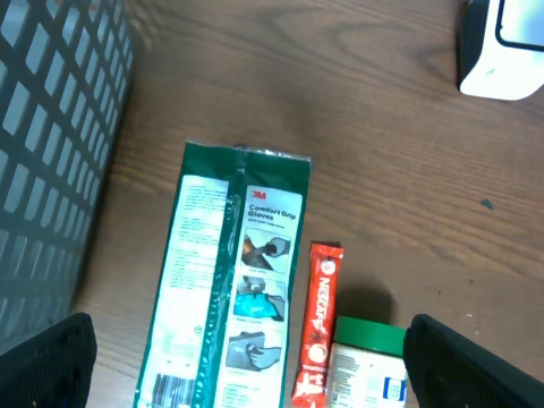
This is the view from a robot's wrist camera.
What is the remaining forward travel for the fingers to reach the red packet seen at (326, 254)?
~9.8 inches.
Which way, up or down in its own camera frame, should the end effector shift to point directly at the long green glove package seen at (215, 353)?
Down.
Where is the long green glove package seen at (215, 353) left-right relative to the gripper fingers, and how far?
1.1 inches left.
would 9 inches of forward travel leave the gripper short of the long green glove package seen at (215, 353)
No.
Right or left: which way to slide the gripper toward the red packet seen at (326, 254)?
Right.
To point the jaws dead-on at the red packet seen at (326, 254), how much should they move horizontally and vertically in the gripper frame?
3.2 inches right, then 5.6 inches down.
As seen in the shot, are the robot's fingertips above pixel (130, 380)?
Yes.
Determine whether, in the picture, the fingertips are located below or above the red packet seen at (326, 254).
Below.
